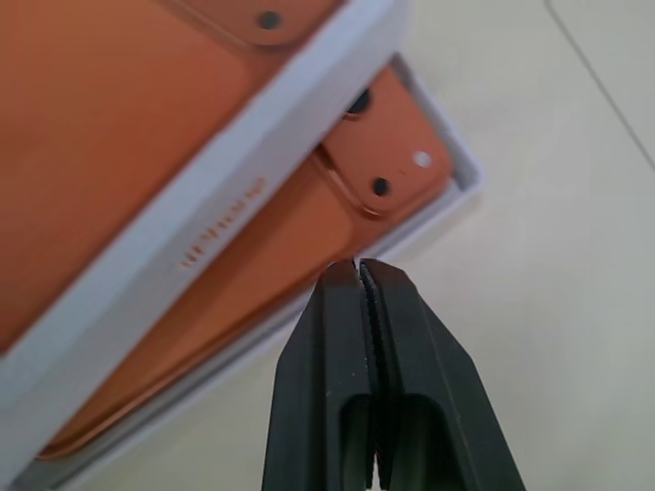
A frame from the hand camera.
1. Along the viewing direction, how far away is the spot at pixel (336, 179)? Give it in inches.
Roughly 6.0 in from the viewpoint.
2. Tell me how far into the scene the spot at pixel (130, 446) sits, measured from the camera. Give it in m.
Depth: 0.133 m.
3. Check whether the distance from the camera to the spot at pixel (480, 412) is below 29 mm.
no
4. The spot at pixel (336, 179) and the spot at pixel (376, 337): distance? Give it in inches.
About 3.7 in apart.
